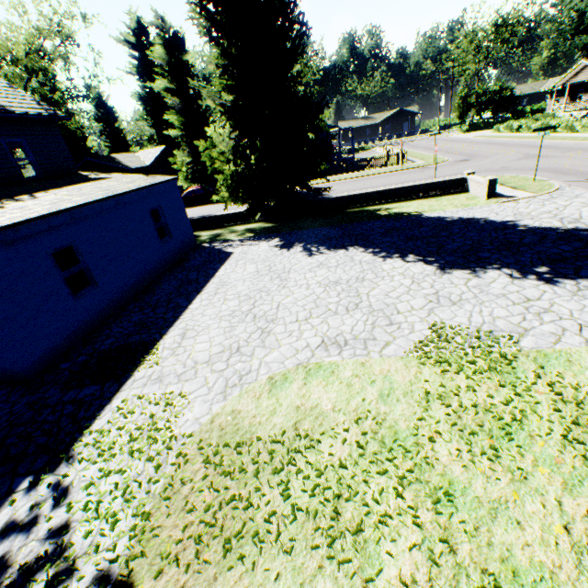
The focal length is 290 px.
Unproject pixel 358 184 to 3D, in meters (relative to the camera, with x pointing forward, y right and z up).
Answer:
(24.34, 5.36, 9.09)

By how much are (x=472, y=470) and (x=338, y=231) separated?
37.1ft

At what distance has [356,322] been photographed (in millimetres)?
7035

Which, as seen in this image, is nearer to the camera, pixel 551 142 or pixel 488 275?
pixel 488 275

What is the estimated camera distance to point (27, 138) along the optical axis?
12.6m

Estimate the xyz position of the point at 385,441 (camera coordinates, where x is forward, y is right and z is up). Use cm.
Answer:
(429, 133, -215)

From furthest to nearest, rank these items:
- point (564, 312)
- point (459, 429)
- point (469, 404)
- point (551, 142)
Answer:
point (551, 142) > point (564, 312) > point (469, 404) > point (459, 429)

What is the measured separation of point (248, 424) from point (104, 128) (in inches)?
2620

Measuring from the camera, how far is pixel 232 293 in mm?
9664

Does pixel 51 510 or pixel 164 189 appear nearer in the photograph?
pixel 51 510

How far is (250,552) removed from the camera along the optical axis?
3387mm

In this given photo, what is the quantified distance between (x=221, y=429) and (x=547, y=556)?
14.0 ft

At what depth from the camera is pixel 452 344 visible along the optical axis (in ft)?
19.0

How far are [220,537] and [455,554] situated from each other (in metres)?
2.64

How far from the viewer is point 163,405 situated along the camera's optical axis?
224 inches

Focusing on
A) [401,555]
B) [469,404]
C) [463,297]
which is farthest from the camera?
[463,297]

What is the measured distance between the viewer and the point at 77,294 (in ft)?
29.6

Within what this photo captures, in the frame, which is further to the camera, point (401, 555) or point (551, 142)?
point (551, 142)

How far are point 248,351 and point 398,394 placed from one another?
3350mm

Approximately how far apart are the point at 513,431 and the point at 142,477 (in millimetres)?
5421

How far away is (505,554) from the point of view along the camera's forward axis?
301 cm

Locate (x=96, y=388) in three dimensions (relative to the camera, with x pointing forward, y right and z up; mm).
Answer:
(6523, -4393, -2090)

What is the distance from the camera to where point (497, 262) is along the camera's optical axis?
8.49 metres
